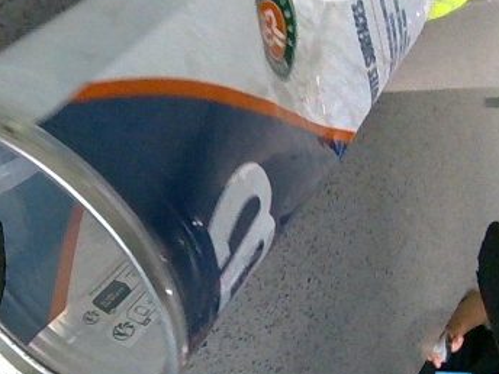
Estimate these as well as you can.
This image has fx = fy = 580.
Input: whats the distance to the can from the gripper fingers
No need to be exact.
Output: 25 mm.
